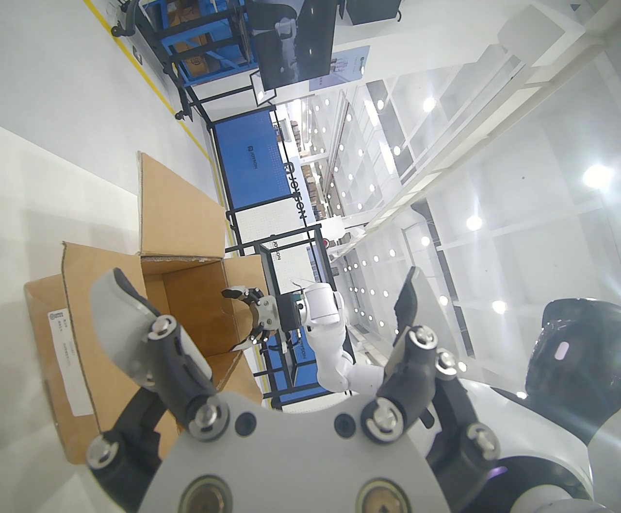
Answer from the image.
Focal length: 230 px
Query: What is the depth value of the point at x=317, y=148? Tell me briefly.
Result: Around 5.70 metres.
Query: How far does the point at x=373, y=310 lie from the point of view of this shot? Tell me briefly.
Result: 6.60 metres, roughly.
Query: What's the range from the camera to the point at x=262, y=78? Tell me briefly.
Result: Estimated at 2.34 metres.
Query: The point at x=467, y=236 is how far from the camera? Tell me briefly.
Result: Roughly 4.45 metres.
